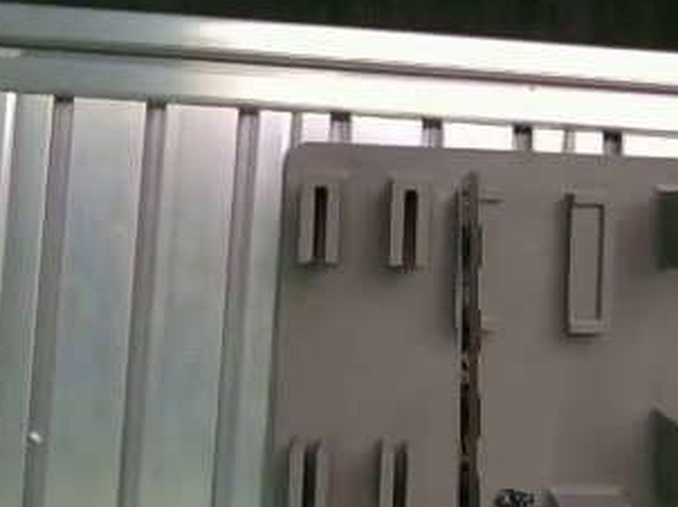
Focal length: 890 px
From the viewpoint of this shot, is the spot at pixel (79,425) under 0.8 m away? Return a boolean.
True
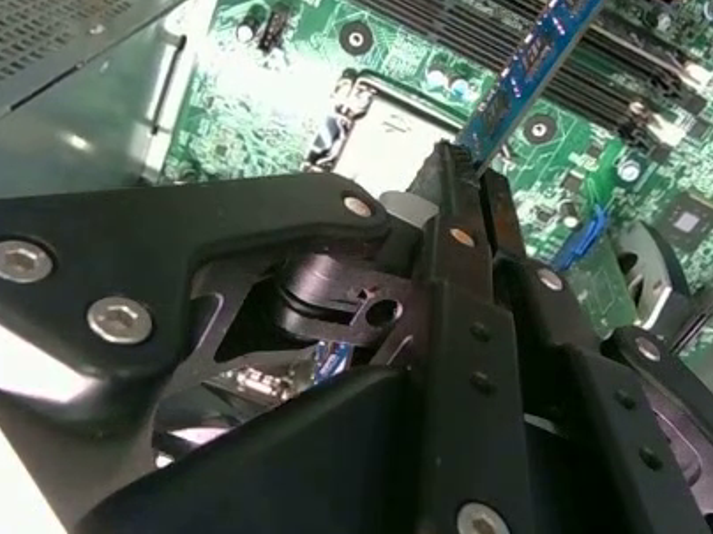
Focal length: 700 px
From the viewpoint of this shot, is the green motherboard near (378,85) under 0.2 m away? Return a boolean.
False
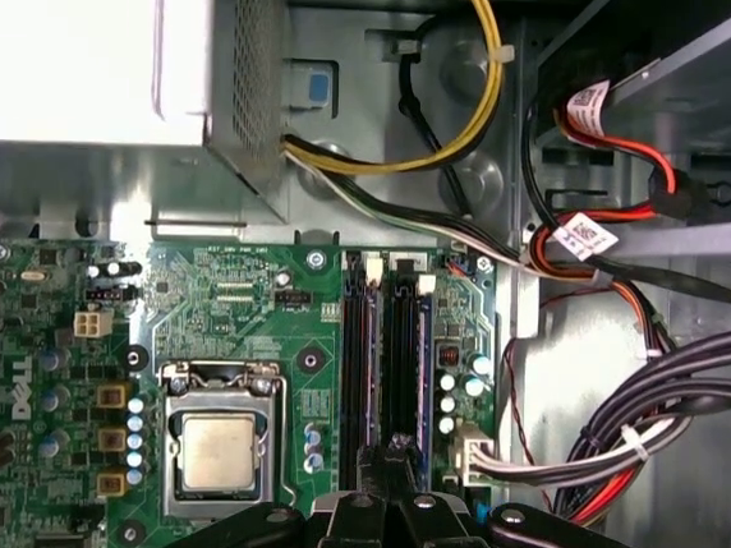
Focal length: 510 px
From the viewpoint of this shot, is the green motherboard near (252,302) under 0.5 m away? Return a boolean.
True
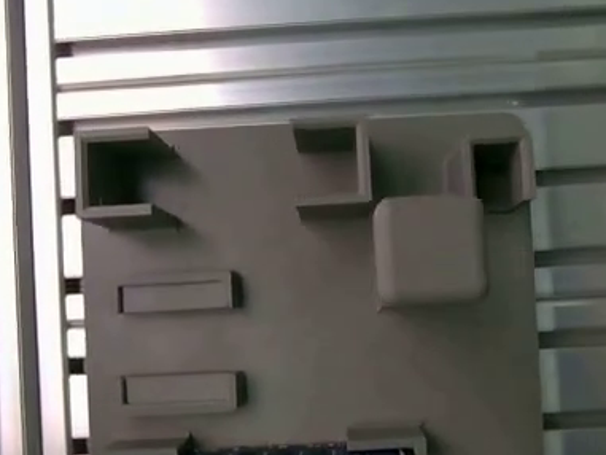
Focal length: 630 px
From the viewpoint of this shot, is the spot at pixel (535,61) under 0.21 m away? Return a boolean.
False
